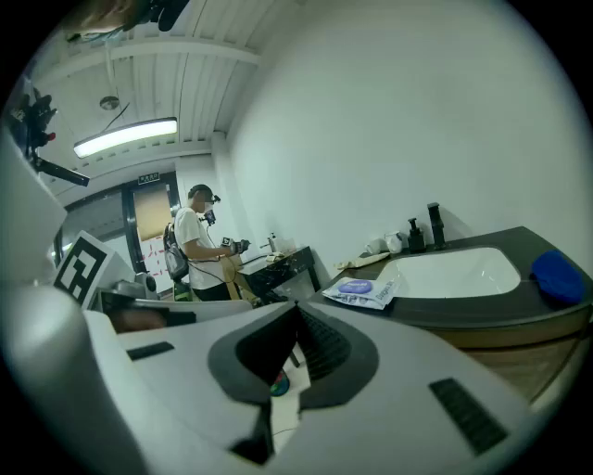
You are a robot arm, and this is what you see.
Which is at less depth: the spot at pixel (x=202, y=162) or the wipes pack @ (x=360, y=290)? the wipes pack @ (x=360, y=290)
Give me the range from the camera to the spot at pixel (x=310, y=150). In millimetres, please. about 829 mm
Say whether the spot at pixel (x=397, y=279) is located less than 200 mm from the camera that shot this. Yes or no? no
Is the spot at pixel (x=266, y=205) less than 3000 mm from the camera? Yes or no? yes
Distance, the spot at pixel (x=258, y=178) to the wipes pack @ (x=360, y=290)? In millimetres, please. about 1371 mm
